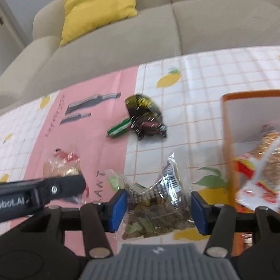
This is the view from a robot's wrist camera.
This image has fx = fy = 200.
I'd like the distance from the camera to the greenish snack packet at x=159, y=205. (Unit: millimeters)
From the lens, the greenish snack packet at x=159, y=205 is about 129 millimeters away.
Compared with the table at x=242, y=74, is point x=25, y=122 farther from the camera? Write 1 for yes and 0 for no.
1
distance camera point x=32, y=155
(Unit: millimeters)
The range from the camera to point x=32, y=155 is 480 millimeters.
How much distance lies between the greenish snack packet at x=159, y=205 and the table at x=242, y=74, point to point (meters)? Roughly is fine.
Measured point to point, the greenish snack packet at x=159, y=205 and the table at x=242, y=74 are 0.40 meters apart.
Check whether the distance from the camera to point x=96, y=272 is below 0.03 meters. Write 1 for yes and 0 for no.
0
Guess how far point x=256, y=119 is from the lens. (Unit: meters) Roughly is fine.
The camera sees point x=256, y=119 at a depth of 0.25 meters.
